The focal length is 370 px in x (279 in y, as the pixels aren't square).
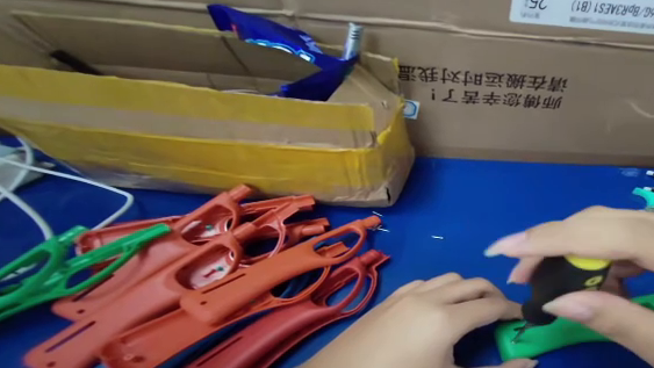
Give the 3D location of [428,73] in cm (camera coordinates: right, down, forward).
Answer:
(8.7, -13.4, 35.1)

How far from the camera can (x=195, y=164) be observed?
1.211ft

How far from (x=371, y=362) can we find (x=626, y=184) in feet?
1.200

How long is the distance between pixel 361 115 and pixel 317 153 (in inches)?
2.32

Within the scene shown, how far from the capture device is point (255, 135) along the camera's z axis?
31.6 centimetres

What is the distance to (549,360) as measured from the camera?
0.198m

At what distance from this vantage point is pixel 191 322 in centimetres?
27.8

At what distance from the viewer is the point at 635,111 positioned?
0.307m

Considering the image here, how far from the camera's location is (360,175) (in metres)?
0.323

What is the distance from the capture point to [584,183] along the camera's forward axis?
0.362 m

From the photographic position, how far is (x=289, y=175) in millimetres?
348

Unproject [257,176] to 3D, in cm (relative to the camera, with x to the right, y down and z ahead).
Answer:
(-5.1, -0.6, 36.3)

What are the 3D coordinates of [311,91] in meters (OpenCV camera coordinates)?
(-0.007, -0.082, 0.292)

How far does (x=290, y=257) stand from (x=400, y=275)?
0.082m

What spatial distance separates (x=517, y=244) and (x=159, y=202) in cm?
38.9

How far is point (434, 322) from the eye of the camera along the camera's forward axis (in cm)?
18.5

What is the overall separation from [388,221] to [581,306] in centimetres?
25.6
